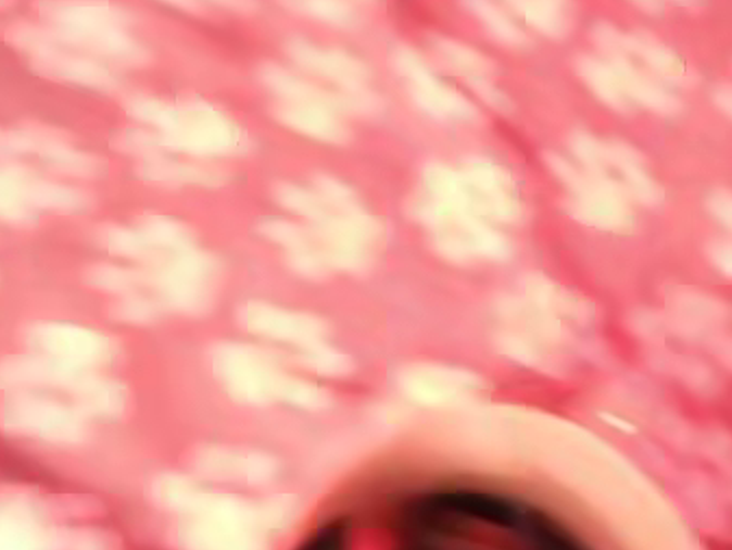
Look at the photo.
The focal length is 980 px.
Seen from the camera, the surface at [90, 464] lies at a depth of 0.250 meters.
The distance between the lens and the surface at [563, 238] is 0.283 meters.
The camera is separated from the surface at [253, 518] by 0.247 meters.
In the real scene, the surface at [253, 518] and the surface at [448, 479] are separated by 0.063 meters, point to point.
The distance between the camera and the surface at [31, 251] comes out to 0.272 meters.
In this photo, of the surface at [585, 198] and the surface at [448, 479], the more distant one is the surface at [585, 198].
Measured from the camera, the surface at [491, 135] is 0.295 meters away.
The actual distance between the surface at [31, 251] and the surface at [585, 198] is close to 0.158 meters.
